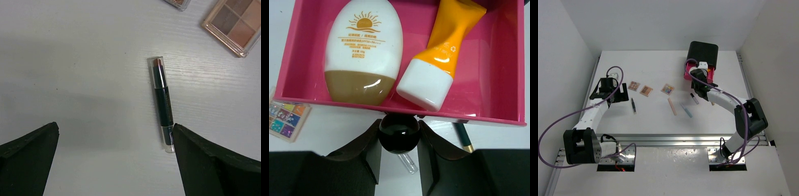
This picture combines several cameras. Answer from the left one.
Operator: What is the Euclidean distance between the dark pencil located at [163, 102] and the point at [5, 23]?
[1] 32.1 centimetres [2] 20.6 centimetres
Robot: 2
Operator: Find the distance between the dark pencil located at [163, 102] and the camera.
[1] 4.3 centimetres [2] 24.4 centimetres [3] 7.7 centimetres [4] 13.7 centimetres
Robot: 2
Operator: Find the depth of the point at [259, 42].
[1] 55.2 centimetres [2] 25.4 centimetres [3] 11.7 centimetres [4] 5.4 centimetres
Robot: 2
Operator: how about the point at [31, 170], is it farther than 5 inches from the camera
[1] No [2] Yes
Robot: 1
